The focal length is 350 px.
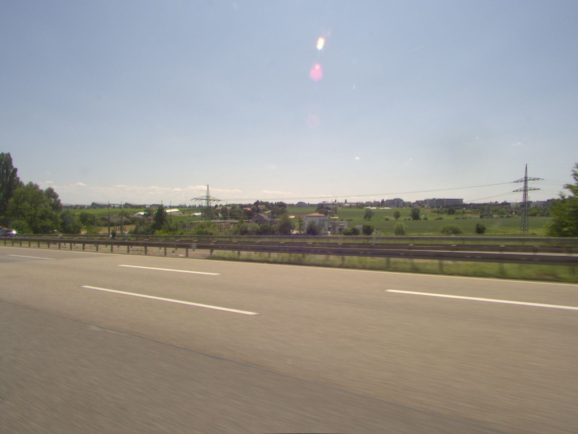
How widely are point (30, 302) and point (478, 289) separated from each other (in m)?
10.4

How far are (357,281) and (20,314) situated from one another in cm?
801

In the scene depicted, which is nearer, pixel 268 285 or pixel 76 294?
pixel 76 294

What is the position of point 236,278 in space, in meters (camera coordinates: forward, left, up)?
(11.13, 1.63, -1.85)

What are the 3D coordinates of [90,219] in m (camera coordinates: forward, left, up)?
(66.53, 36.31, -0.52)

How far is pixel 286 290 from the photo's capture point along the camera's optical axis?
880 cm

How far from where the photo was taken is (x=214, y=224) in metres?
48.0

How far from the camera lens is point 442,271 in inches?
504

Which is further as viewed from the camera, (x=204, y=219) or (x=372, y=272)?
(x=204, y=219)

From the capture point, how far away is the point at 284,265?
15419 mm

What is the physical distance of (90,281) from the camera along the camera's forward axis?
10.4 m

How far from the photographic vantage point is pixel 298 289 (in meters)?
9.01

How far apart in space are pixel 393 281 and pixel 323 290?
2880 mm

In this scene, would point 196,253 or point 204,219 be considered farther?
point 204,219

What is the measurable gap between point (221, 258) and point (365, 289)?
1080 centimetres

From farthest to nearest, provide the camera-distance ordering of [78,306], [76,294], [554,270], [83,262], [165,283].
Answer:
1. [83,262]
2. [554,270]
3. [165,283]
4. [76,294]
5. [78,306]

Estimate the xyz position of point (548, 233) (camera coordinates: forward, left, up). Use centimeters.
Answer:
(2897, -2180, -129)

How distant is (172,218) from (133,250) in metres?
26.1

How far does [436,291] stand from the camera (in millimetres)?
8896

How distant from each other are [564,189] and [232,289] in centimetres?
2895

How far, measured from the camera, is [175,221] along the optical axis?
5093cm

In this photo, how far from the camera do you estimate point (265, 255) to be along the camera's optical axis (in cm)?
1811

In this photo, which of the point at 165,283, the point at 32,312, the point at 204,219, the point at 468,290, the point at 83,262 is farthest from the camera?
the point at 204,219
